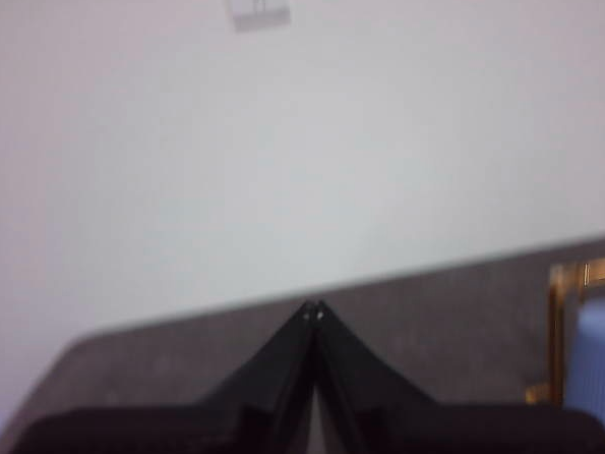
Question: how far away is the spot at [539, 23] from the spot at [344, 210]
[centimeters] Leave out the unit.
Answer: 41.3

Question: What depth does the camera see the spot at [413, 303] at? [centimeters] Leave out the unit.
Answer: 71.1

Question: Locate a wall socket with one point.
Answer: [256, 0]

